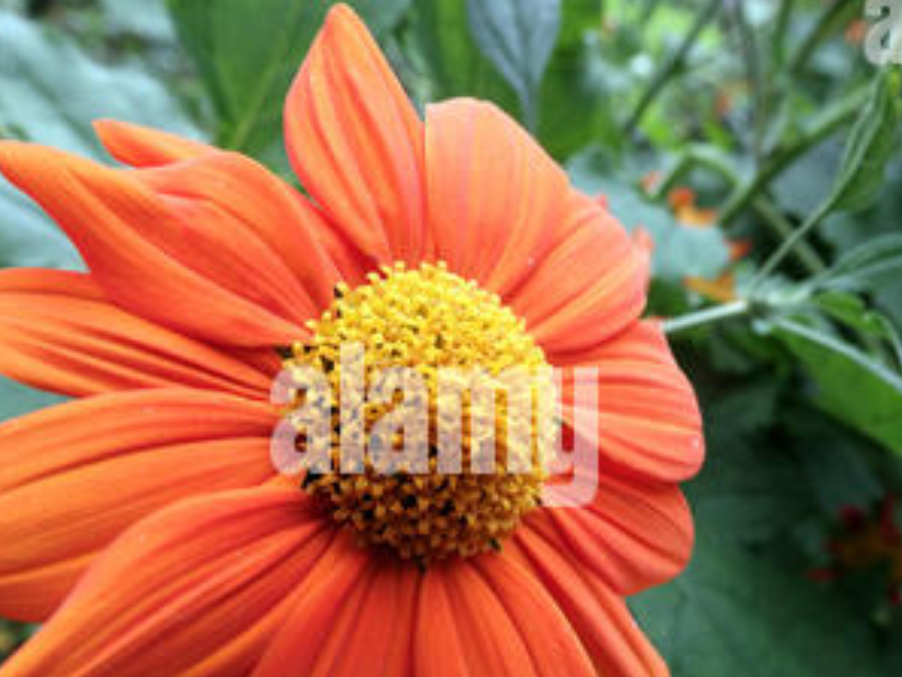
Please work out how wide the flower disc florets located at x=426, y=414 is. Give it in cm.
~2.7 cm

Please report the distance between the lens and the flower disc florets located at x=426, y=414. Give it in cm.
~11.0 cm

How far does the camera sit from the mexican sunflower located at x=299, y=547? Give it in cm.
~10.9 cm

